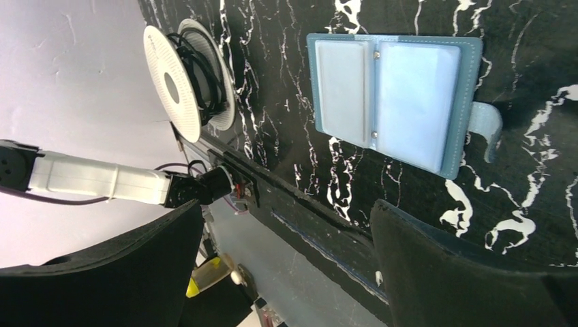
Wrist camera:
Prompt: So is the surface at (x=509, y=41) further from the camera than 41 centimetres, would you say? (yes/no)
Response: no

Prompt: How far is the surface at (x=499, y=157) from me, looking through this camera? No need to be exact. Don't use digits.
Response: twenty centimetres

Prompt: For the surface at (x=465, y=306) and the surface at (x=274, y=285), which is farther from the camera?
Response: the surface at (x=274, y=285)

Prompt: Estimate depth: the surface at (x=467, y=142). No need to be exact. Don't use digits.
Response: twenty-two centimetres

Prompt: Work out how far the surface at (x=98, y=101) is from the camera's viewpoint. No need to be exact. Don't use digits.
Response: seventy centimetres

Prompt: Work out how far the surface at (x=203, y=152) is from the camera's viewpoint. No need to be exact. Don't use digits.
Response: seventy-four centimetres

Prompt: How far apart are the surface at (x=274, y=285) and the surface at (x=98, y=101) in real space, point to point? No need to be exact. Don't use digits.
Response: sixty-two centimetres

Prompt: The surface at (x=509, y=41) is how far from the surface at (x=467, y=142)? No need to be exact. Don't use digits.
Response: seven centimetres

